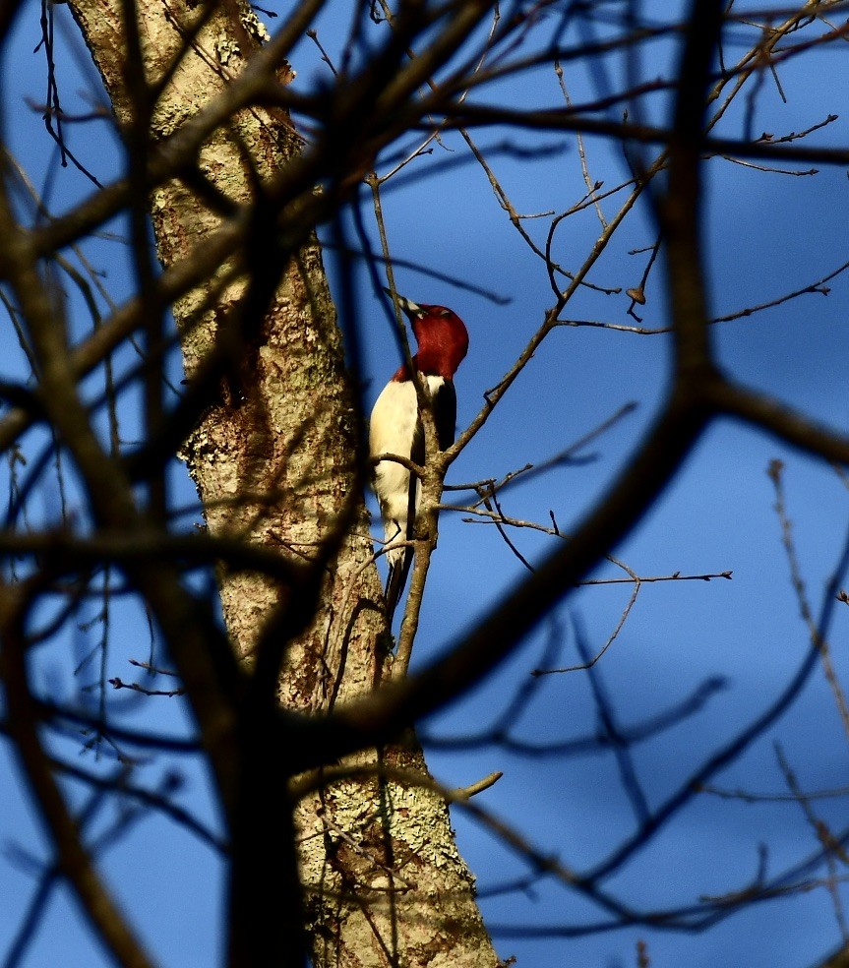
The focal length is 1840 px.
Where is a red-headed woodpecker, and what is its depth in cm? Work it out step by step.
Location: (410, 432)
Opposite edges: (390, 624), (437, 308)
Apparent size = √((437 - 390)² + (624 - 308)²) = 319 px
Actual size ≈ 19.5 cm
Depth = focal length · actual size / apparent size = 1840 · 19.5 / 319 = 112.5 cm
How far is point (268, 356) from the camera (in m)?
0.83
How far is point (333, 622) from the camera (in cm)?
80.6
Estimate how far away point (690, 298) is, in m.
0.52
